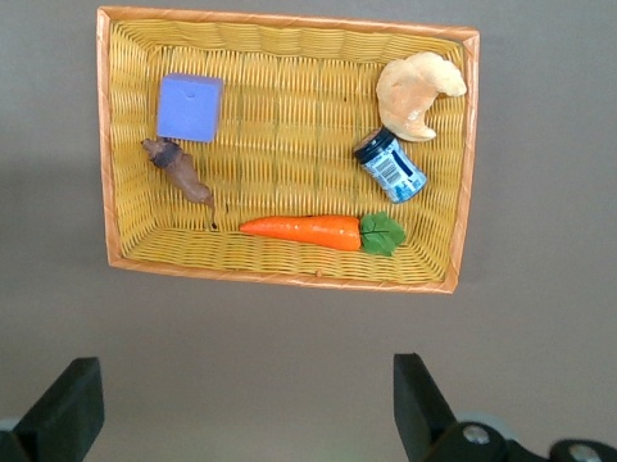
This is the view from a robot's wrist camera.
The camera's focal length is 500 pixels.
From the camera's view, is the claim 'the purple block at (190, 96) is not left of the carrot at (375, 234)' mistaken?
yes

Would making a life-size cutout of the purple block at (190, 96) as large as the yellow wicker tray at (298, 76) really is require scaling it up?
yes

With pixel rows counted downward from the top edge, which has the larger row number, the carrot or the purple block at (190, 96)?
the carrot

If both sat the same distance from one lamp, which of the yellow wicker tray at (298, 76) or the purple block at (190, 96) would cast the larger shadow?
the yellow wicker tray

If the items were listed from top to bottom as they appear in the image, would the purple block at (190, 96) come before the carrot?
yes

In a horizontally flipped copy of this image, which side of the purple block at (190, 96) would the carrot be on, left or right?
left

